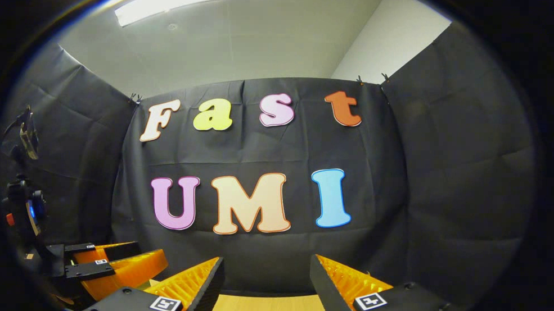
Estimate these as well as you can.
Input: How much more depth does the surface at (239, 101) have than the surface at (284, 181)?
A: 53 cm
B: 25 cm
Output: B
Input: how far away is the surface at (109, 181) from the camera in this shot
A: 81 cm
B: 130 cm
C: 210 cm
Output: A
Input: What's the distance to the surface at (301, 167) from the camera position?
A: 121 cm
B: 55 cm
C: 82 cm
Output: C
Input: How far from the camera would you say the surface at (308, 121) is?
A: 195 cm
B: 94 cm
Output: B
